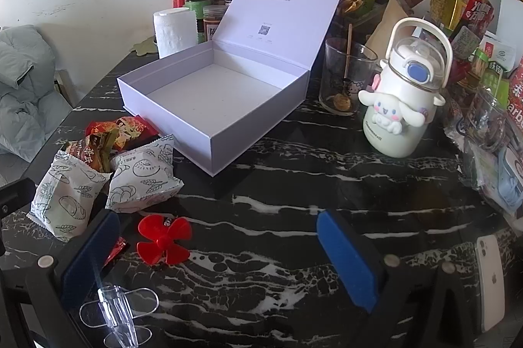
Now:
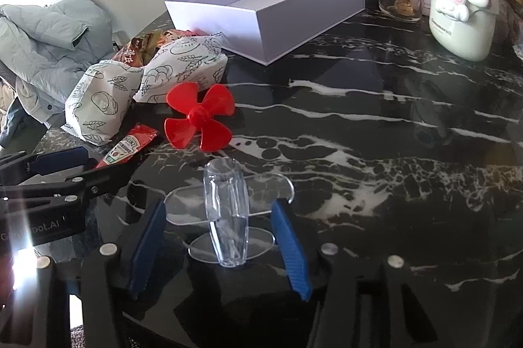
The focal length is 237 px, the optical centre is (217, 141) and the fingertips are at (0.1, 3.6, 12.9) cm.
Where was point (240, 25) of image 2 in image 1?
[192, 139]
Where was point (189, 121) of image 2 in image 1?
[157, 245]
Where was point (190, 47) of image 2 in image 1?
[151, 171]
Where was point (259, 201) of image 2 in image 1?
[215, 303]
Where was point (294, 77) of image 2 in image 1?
[236, 192]
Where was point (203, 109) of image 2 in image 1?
[168, 238]
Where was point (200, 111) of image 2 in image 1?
[166, 240]
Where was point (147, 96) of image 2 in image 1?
[113, 208]
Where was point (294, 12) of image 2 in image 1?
[242, 128]
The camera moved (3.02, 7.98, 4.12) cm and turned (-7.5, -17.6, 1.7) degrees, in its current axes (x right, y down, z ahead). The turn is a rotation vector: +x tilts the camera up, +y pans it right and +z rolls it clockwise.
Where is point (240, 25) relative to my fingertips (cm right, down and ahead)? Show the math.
Same point in image 1: (192, 139)
Lens distortion: too large to triangulate
Depth ~ 21.6 cm
Right of the camera ~ 2.2 cm
Down from the camera ~ -11.6 cm
From the fingertips = (right, down, depth) - fingertips = (2.2, -11.6, 21.6) - (0.1, 3.6, 12.9) = (2.1, -15.2, 8.7) cm
Between the fingers? no
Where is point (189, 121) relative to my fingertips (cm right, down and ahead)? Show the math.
Same point in image 1: (157, 245)
Lens distortion: too large to triangulate
Depth ~ 16.4 cm
Right of the camera = (x - centre x) * depth / focal length = (189 - 217) * 16.4 / 237 = -1.9 cm
Down from the camera = (y - centre y) * depth / focal length = (121 - 141) * 16.4 / 237 = -1.4 cm
From the fingertips = (right, down, depth) - fingertips = (-1.9, -1.4, 16.4) - (0.1, 3.6, 12.9) = (-2.0, -5.0, 3.5) cm
Between the fingers? no
